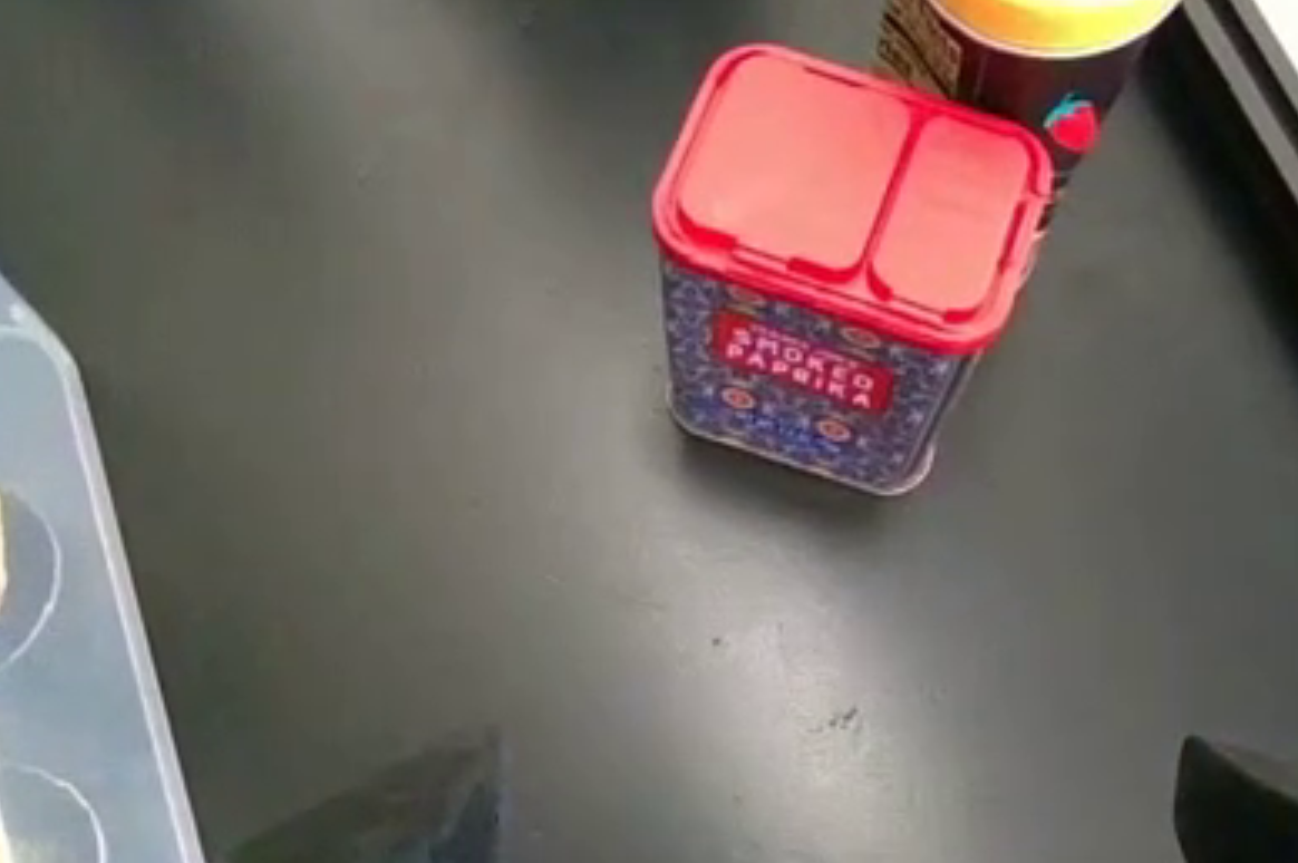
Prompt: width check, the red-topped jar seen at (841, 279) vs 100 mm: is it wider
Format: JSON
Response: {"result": false}

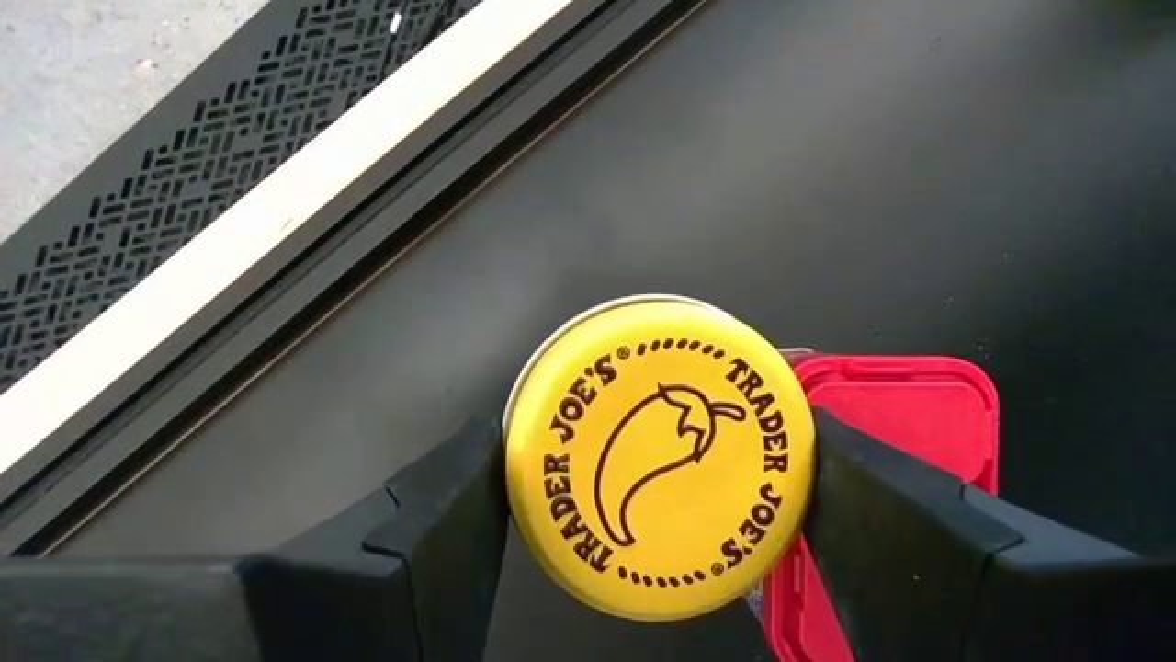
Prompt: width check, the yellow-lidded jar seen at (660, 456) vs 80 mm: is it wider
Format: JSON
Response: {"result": false}

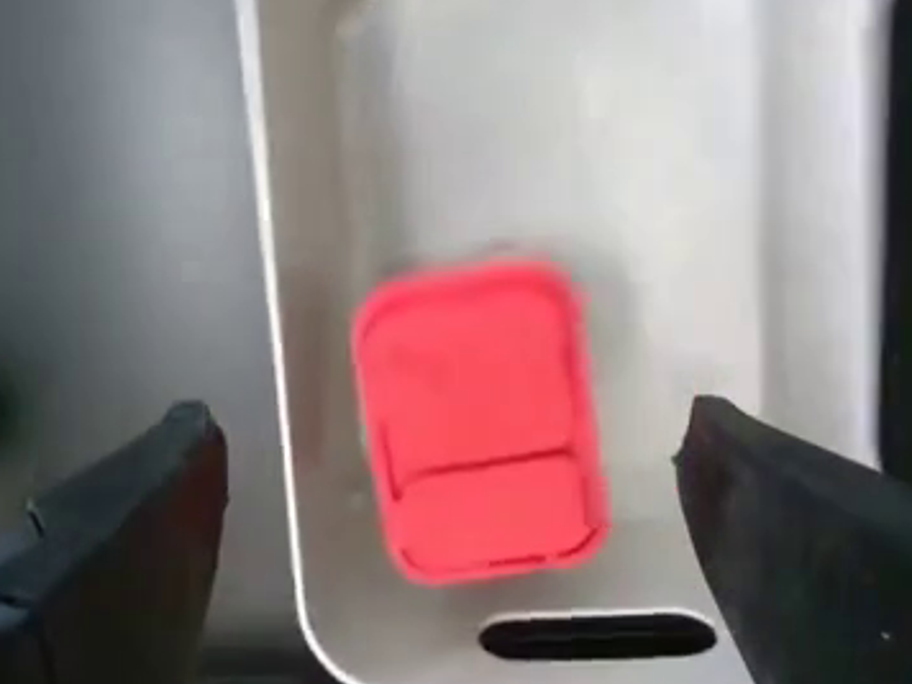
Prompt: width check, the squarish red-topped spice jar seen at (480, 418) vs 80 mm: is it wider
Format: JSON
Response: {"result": false}

